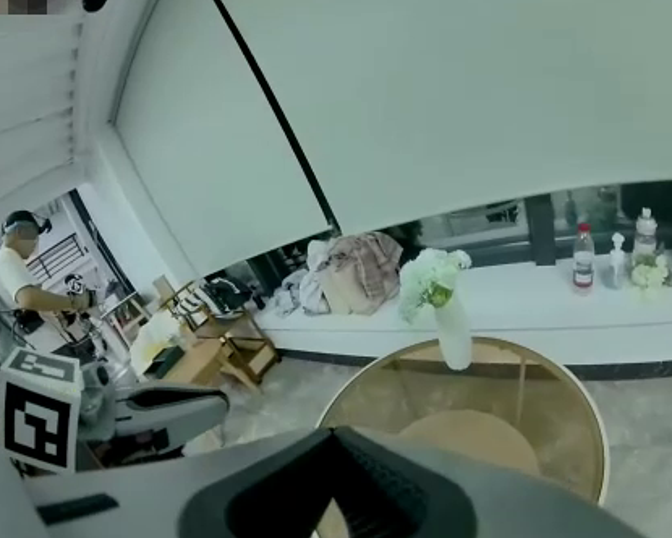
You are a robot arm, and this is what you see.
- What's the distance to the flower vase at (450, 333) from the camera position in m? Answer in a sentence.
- That's 0.48 meters.
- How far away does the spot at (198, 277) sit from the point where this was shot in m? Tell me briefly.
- Maybe 2.29 meters.
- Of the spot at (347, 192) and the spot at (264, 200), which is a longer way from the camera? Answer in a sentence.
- The spot at (264, 200) is the farther one.
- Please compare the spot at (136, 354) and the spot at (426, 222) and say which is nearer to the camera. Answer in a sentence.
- The spot at (426, 222) sits closer.
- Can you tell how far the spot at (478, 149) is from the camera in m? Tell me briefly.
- 0.73 meters.
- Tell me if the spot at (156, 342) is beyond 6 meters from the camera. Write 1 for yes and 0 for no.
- 0
